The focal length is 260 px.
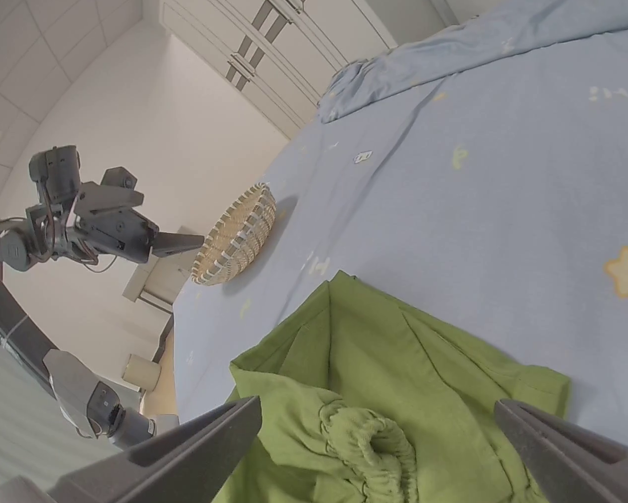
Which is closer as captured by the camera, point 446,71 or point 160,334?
point 446,71

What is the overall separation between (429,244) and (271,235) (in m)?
0.407

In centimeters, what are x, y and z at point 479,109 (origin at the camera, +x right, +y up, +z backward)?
(22.6, 21.4, -30.0)

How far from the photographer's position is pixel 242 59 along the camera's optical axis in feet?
5.646

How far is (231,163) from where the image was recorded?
106.49 inches

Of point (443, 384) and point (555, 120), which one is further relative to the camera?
point (555, 120)

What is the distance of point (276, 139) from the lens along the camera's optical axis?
2.543 meters

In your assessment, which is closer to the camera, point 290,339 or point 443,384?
point 443,384

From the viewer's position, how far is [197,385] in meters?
0.446

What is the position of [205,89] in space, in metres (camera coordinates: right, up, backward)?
(-1.099, 1.547, -2.272)

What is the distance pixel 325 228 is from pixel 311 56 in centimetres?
146.0

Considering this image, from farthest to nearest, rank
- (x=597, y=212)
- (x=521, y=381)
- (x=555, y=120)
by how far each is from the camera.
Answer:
1. (x=555, y=120)
2. (x=597, y=212)
3. (x=521, y=381)

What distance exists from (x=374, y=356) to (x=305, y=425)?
3.25 inches

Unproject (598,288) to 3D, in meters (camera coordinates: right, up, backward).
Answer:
(0.171, -0.018, -0.096)

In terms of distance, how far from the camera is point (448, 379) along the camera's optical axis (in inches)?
5.19

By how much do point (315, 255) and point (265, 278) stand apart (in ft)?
0.433

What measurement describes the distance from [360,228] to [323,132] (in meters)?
0.661

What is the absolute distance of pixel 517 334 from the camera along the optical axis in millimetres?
124

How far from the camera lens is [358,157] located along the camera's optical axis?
0.490m

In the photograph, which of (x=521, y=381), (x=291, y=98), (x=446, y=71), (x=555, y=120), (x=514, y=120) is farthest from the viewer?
(x=291, y=98)

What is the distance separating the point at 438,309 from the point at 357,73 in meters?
1.084

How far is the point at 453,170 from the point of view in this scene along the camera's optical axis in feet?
0.866

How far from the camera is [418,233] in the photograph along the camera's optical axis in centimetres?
24.8
